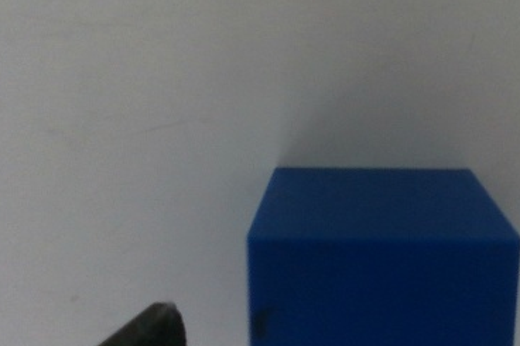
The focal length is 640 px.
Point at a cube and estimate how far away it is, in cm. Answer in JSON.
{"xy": [380, 297], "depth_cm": 11.7}
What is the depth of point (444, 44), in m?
0.154
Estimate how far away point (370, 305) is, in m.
0.117
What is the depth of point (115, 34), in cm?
15.8
